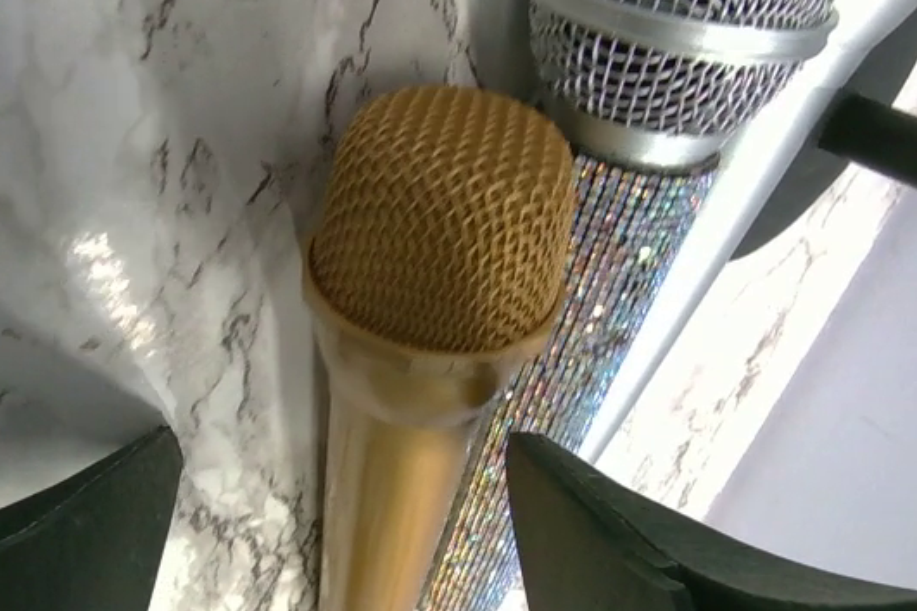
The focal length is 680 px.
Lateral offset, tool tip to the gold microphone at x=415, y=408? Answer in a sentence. Compared with the fingertips, the gold microphone at x=415, y=408 sits off to the side by 1.4 cm to the right.
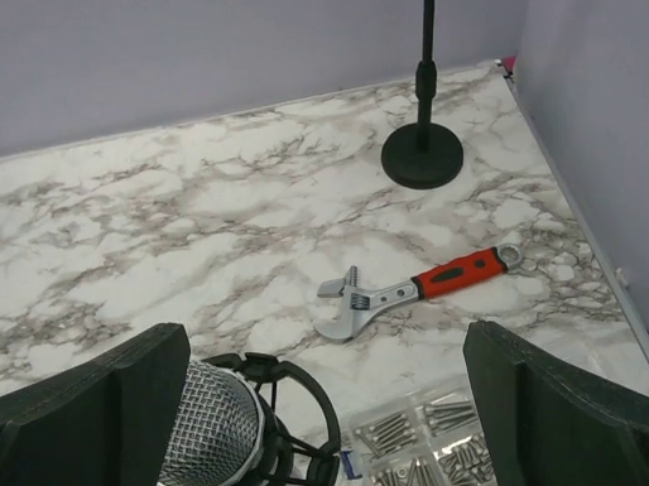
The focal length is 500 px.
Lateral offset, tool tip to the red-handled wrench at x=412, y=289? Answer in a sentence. Compared with the fingertips, the red-handled wrench at x=412, y=289 sits off to the side by 8.4 cm to the right.
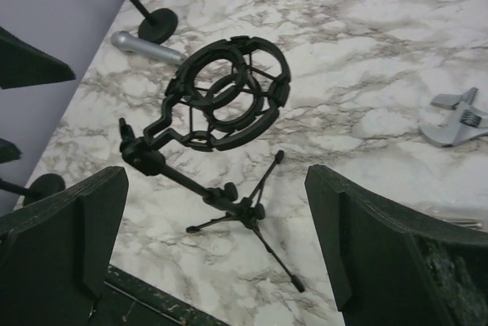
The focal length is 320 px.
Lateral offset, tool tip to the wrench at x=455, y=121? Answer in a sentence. Compared with the fingertips, the wrench at x=455, y=121 sits off to the side by 30.5 cm to the right.
